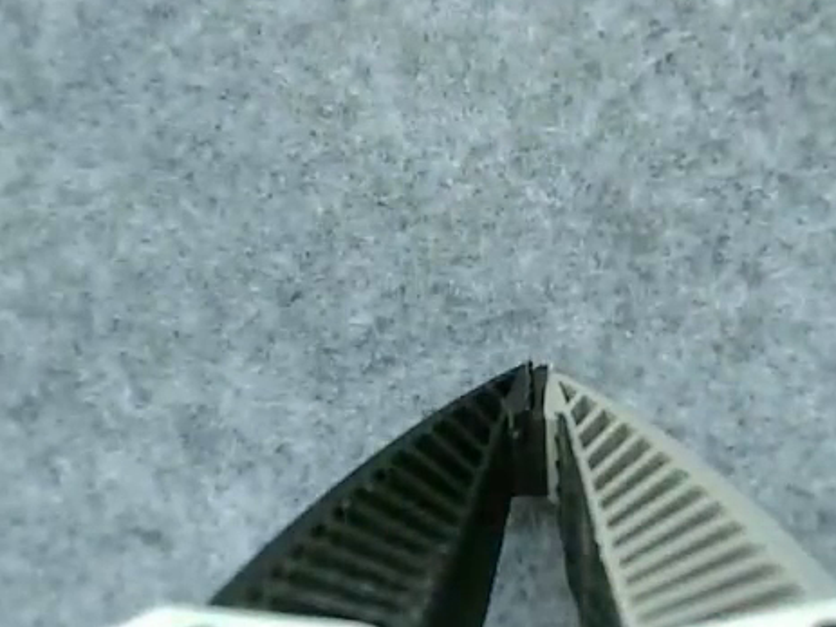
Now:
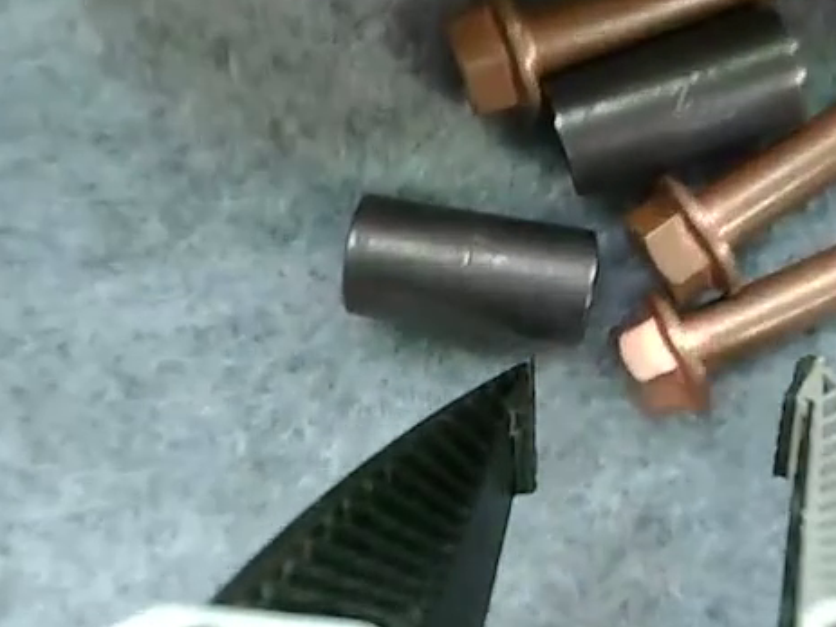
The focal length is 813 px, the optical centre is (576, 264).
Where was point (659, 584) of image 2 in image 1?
out of view
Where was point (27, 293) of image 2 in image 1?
out of view
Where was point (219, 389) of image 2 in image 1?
out of view
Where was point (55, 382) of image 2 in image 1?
out of view
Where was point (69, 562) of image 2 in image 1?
[830, 288]
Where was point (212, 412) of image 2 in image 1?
out of view
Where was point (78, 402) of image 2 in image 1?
out of view
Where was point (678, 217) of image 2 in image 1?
out of view
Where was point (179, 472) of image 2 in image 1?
out of view
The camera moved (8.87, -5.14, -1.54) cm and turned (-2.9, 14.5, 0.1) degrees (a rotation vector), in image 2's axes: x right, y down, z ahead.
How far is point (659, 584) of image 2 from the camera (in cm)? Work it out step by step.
Match in image 1: out of view, so can't triangulate
Estimated depth ≈ 14.1 cm
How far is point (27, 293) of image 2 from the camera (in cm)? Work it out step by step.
Match in image 1: out of view, so can't triangulate
Estimated depth ≈ 12.6 cm
